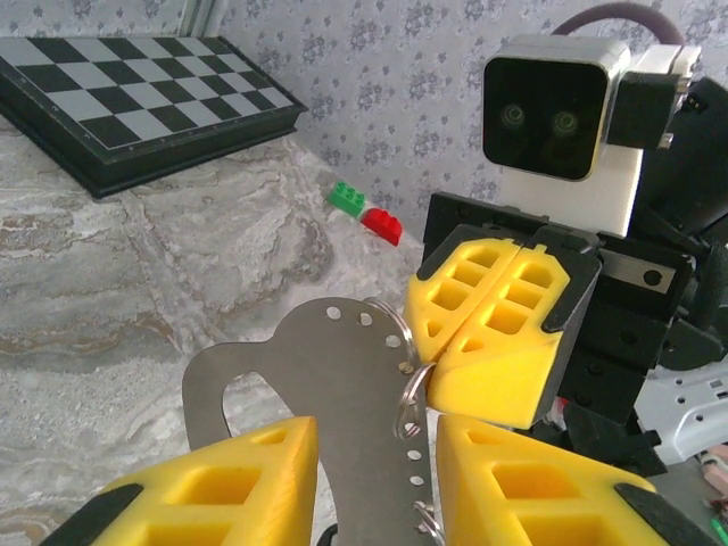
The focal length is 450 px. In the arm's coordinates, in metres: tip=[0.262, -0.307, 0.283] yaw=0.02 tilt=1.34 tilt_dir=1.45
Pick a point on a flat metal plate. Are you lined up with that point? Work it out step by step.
Flat metal plate: pixel (341, 387)
Spot straight below the gripper: below the image
Gap right in the image ≈ 0.003 m
Gap up in the image ≈ 0.028 m
Image right, in the arm's axes = (cos(yaw), sin(yaw)) = (cos(0.02), sin(0.02)) = (1.000, 0.020)
Image up, in the arm's axes = (-sin(yaw), cos(yaw)) = (-0.020, 1.000)
Move = gap right × image right + gap up × image up = 0.003 × (1.000, 0.020) + 0.028 × (-0.020, 1.000) = (0.002, 0.028) m
Goal = tip + move = (0.262, -0.307) + (0.002, 0.028) = (0.264, -0.279) m
Distance to move = √(0.002² + 0.028²) = 0.028 m
Lined up (within 0.02 m)? 0.028 ≥ 0.02, so no
